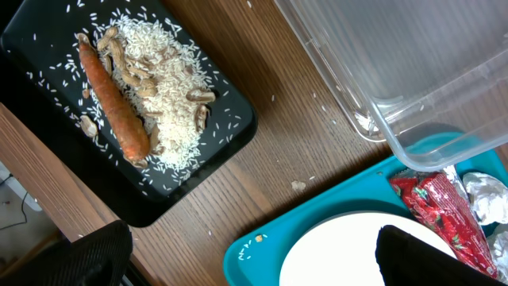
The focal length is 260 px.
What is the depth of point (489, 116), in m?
0.236
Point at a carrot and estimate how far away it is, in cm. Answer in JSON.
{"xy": [125, 123], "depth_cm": 25.2}
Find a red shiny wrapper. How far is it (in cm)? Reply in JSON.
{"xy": [427, 193], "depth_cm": 23.4}
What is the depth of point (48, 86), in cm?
28.3
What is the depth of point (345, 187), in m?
0.265
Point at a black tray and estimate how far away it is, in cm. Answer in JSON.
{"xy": [138, 202], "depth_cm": 29.8}
